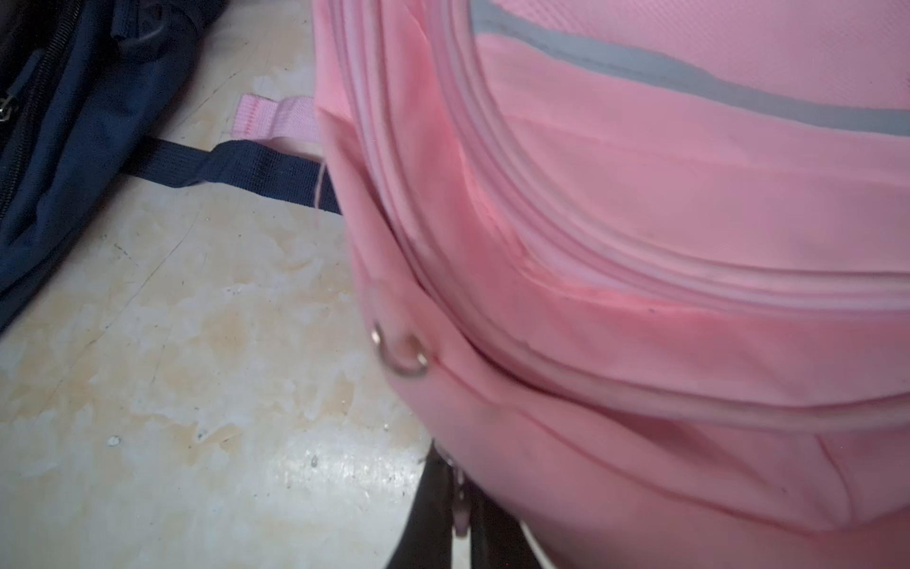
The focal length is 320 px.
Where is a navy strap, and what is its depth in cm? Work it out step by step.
Location: (237, 167)
Edges: (234, 186), (241, 140)
Size in pixels = sqrt((241 - 234)^2 + (186 - 140)^2) = 47 px
Actual size ≈ 2.4 cm
Distance from the camera = focal length * actual size / size in pixels = 320 * 2.4 / 47 = 16.3 cm
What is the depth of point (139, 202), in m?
0.191
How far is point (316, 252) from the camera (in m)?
0.181
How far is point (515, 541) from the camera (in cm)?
6.1
